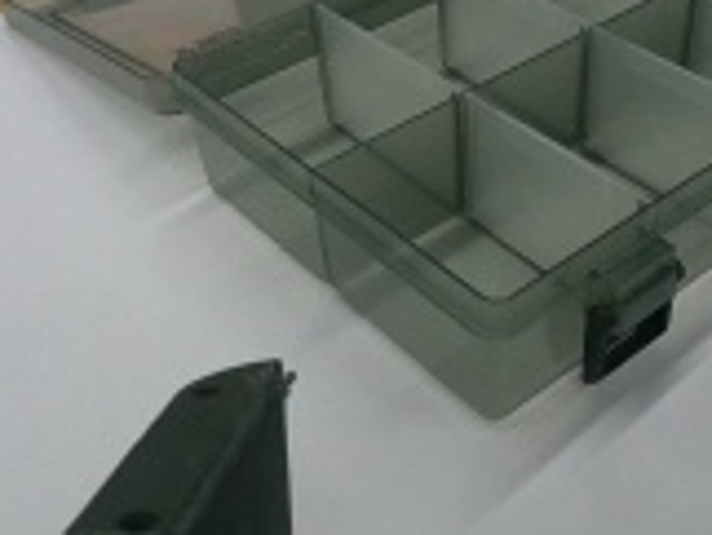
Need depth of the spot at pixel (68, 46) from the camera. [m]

~0.358 m

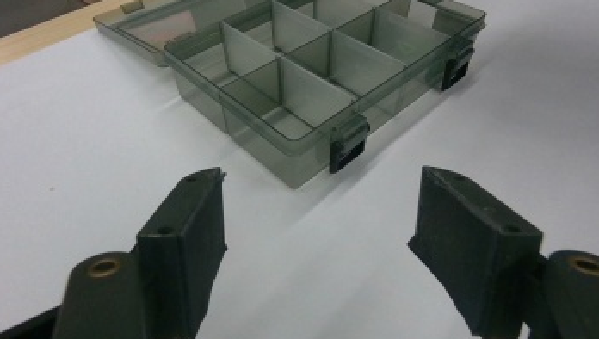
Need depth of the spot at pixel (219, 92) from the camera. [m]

~0.215 m

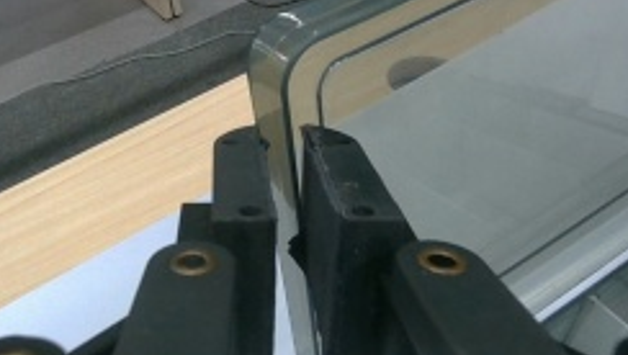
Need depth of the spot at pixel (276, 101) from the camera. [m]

~0.107 m

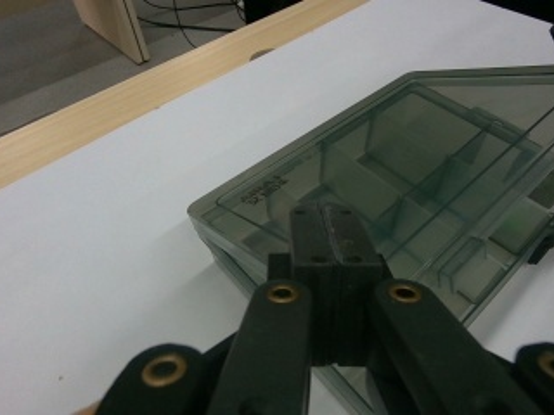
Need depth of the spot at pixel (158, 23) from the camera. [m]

~1.910 m

